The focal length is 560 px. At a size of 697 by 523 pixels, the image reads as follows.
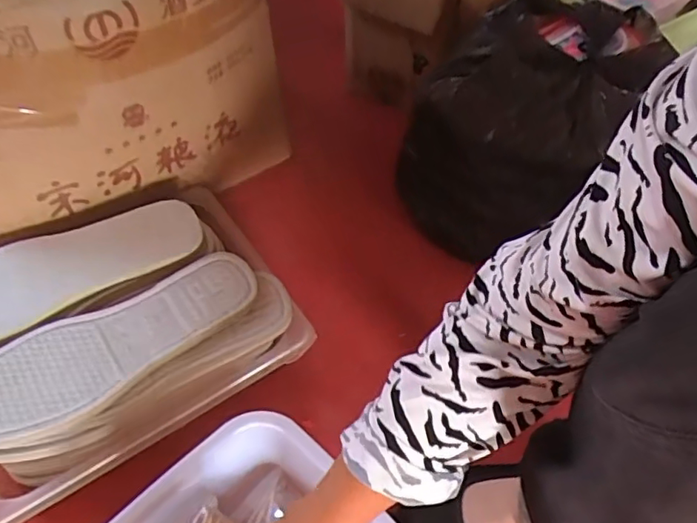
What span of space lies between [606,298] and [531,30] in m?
0.549

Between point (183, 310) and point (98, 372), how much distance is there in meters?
0.088

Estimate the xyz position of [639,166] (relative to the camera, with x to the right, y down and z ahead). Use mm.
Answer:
(122, -40, 228)

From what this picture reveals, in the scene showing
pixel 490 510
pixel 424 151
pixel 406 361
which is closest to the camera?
pixel 406 361

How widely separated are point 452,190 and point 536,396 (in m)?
0.305

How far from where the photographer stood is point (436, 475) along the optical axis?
13.77 inches

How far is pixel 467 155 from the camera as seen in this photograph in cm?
59.1

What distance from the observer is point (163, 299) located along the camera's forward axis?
0.541 metres

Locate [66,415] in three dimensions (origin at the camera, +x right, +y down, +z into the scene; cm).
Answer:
(-23.6, 12.9, 48.3)

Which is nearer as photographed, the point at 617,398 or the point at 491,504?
the point at 617,398

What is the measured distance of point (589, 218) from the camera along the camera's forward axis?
250 millimetres

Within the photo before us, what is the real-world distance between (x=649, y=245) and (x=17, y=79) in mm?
496

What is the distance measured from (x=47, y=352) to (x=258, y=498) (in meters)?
0.230

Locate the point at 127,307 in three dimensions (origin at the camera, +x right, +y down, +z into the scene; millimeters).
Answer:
(-208, 43, 541)

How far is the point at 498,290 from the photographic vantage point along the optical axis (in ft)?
1.079

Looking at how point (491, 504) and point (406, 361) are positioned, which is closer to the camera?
point (406, 361)

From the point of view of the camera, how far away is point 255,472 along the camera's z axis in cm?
54.2

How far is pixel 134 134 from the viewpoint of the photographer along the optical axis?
0.575m

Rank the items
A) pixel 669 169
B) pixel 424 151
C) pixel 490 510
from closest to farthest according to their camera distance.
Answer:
pixel 669 169, pixel 490 510, pixel 424 151

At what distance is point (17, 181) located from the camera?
1.829 ft

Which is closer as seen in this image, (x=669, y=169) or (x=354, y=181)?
(x=669, y=169)

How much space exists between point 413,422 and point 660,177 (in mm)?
202

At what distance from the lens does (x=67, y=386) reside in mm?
494
